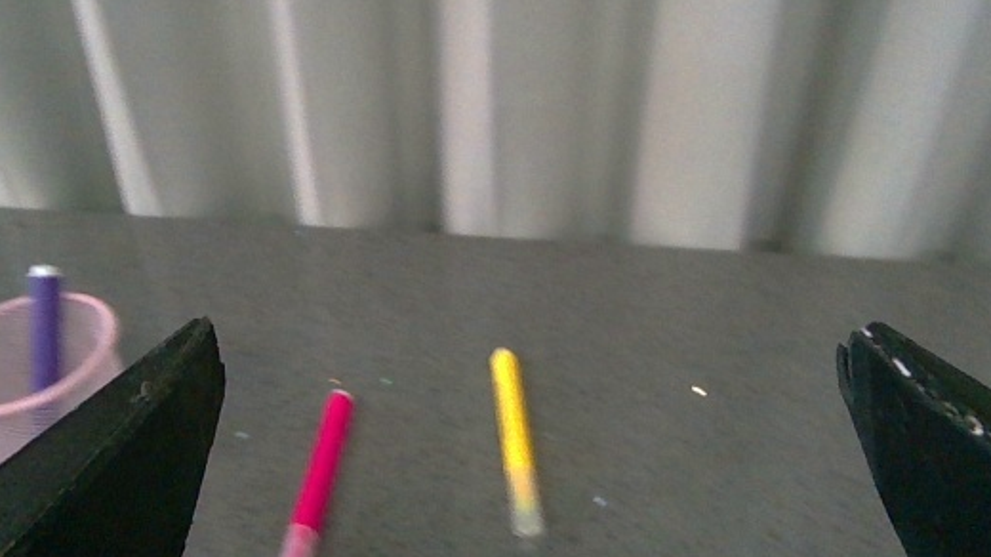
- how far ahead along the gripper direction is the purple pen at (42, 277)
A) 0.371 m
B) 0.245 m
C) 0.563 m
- B) 0.245 m
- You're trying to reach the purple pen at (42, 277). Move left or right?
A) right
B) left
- B) left
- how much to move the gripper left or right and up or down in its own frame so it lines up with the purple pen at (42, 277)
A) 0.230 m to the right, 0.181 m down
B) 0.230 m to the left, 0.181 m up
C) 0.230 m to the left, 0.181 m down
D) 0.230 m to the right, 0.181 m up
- C) 0.230 m to the left, 0.181 m down
